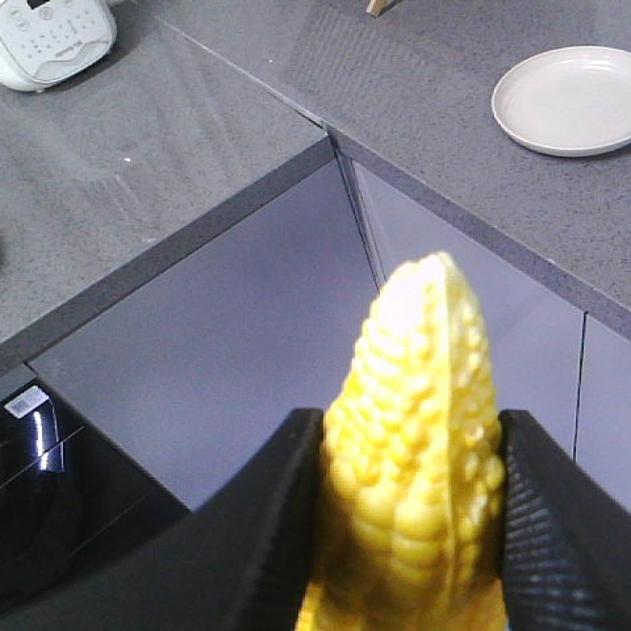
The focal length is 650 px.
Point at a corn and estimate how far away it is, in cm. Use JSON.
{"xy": [410, 496], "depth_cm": 9.9}
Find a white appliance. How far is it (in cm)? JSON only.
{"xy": [46, 40], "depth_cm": 93.9}
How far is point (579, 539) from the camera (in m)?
0.08
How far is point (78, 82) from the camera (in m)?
1.01
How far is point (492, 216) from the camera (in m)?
0.68
